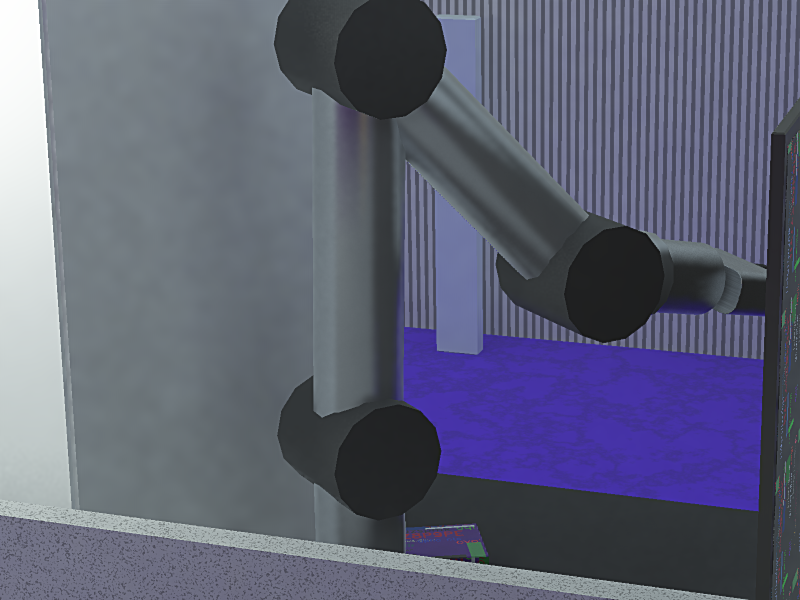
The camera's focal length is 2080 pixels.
<question>How far does the camera sit from the point at (501, 143)? Answer in feet. Leave out the unit.</question>
<answer>5.0</answer>
<question>For the log: distance between the point at (506, 316) and the point at (59, 437)? Answer in feet. Leave out the unit.</question>
<answer>12.5</answer>
<question>Looking at this photo, would you say the point at (506, 316) is nearer to the camera than the point at (59, 437)? Return a boolean.</question>
<answer>False</answer>
<question>Out of the point at (482, 548) and the point at (505, 156), which one is the farther away?</question>
<answer>point at (482, 548)</answer>
